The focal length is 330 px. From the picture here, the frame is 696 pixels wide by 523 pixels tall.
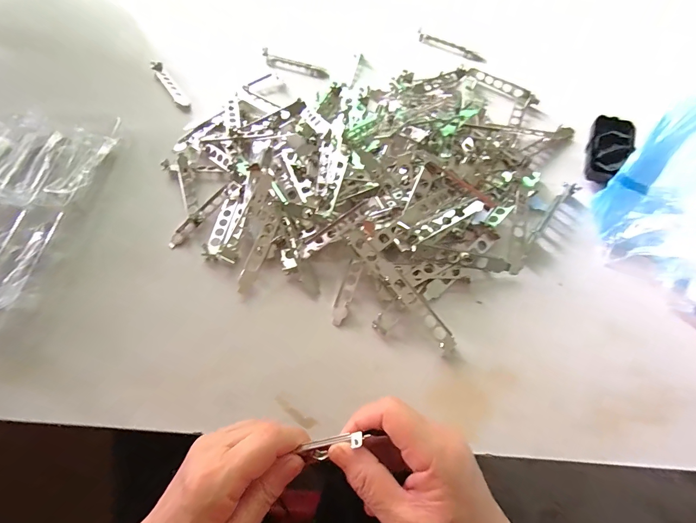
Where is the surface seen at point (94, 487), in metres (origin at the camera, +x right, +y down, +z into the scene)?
(-0.398, 0.355, 0.523)

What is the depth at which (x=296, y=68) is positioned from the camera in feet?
1.86

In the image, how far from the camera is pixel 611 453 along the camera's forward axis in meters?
0.31

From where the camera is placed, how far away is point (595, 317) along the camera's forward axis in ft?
1.19

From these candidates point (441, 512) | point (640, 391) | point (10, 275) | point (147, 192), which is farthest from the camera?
point (147, 192)

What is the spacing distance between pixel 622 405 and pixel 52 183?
2.384 ft

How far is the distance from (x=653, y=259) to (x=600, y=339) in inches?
4.94

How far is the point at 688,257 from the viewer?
374mm

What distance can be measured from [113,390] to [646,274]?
63.4 cm

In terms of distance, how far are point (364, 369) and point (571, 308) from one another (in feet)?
0.79

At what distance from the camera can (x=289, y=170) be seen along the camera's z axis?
44.6cm

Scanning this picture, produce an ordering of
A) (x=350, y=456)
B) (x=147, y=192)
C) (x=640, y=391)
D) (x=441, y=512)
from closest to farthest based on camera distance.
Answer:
1. (x=441, y=512)
2. (x=350, y=456)
3. (x=640, y=391)
4. (x=147, y=192)

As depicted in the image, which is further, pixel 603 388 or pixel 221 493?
pixel 603 388

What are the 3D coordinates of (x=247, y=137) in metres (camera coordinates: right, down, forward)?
(-0.144, -0.178, 0.479)

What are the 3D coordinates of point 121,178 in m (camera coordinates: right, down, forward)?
(-0.327, -0.120, 0.481)

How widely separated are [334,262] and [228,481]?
24.2cm

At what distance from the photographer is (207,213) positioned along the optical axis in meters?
0.44

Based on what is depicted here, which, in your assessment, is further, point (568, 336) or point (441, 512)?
point (568, 336)

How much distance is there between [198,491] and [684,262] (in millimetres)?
520

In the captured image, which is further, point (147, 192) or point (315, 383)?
point (147, 192)

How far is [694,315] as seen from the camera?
1.158 feet

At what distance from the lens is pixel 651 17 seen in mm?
659

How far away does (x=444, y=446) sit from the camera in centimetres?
21.5
